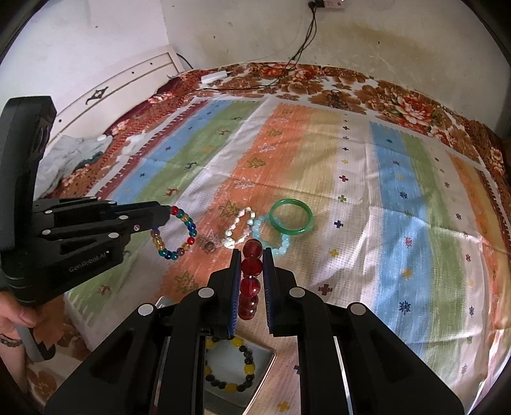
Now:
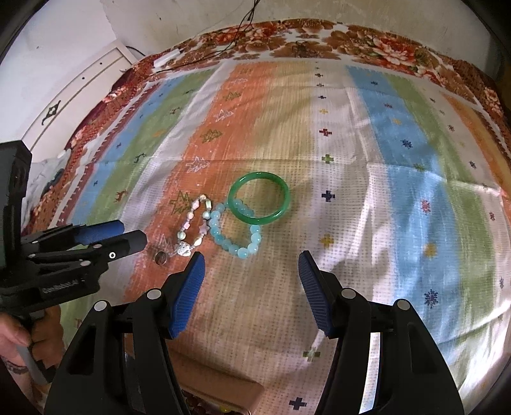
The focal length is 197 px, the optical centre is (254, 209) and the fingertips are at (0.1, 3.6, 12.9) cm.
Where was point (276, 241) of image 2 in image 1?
[299, 248]
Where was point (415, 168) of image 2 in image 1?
[405, 214]
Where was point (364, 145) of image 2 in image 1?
[370, 192]
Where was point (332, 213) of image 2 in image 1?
[340, 236]
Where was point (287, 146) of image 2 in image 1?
[314, 184]
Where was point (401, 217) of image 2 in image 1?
[388, 246]
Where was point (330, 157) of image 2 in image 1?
[344, 197]
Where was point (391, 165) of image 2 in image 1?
[387, 209]
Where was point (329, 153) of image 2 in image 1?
[344, 194]
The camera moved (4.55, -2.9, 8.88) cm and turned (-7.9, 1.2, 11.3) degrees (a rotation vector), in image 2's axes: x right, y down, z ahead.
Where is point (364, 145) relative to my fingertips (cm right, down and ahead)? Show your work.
In image 1: (370, 192)
Lens distortion: too large to triangulate
Depth ≈ 24.8 cm
Right of the camera ≈ 16.2 cm
Down from the camera ≈ -9.5 cm
Offset = (right, down, depth) − fingertips = (16.2, -9.5, 24.8) − (0.1, 3.6, 12.9) = (16.1, -13.1, 11.9) cm
Is that point where the fingertips would close? no
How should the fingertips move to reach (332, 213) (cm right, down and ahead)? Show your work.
In image 1: (340, 236)
Lens distortion: small
With the camera's turn undone = (340, 236) rotated by (7.9, -1.2, -11.3) degrees = (336, 192)
Shift in y = 192 − 213 = -21 px
Pixels from centre = 192 − 209 = -17 px
Depth = (focal length × move down − pixels from centre × move ahead) ÷ shift = (197 × (-2.9) − (-17) × 8.88) ÷ (-21) = (-571.3 − (-150.96)) ÷ (-21) = -420.34 ÷ (-21) = 20.0 cm
Right of the camera ≈ 8.4 cm
Down from the camera ≈ 0.4 cm
Offset = (right, down, depth) − fingertips = (8.4, 0.4, 20.0) − (0.1, 3.6, 12.9) = (8.3, -3.2, 7.1) cm
Is that point where the fingertips would close? no
